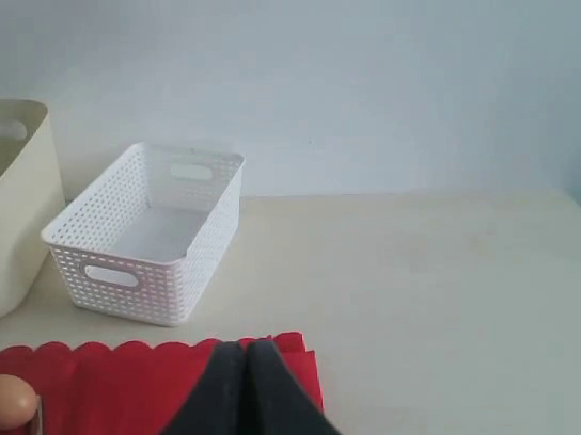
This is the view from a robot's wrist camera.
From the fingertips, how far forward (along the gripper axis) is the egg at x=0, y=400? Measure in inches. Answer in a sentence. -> The egg at x=0, y=400 lies ahead of the gripper tips, along the gripper axis, by 9.5 inches.
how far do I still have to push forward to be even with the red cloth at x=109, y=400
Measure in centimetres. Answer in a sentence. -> Moving straight along its axis, the tool tip reaches the level of the red cloth at x=109, y=400 after 27.0 centimetres.
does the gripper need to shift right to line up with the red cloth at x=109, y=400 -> no
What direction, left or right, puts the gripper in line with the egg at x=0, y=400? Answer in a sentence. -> Relative to the end effector, the egg at x=0, y=400 falls on the left.
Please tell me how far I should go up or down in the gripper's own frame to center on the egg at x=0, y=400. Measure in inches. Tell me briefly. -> It's 7.5 inches down.
